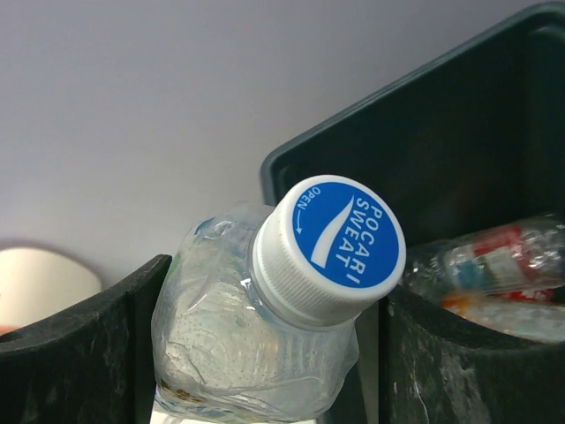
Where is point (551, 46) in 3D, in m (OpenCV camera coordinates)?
(0.208, -0.128, 0.298)

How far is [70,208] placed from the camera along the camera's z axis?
650 mm

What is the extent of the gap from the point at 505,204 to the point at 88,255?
2.471 feet

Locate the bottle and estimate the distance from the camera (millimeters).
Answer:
(252, 327), 107 millimeters

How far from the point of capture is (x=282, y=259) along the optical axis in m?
0.09

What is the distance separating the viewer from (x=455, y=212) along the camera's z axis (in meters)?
0.44

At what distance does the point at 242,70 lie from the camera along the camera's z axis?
427 mm

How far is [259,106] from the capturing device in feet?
1.53

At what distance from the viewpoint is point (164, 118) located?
1.589 ft

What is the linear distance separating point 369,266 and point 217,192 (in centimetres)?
53.3

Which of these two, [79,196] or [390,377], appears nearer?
[390,377]

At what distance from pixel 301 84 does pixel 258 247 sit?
377mm

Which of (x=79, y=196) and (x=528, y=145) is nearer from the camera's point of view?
(x=528, y=145)

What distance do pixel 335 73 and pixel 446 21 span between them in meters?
0.12

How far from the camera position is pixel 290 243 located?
84 millimetres

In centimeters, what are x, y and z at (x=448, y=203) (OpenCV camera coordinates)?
(18.3, -0.9, 42.5)

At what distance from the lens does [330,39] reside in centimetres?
39.6

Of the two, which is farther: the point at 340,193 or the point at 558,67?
the point at 558,67
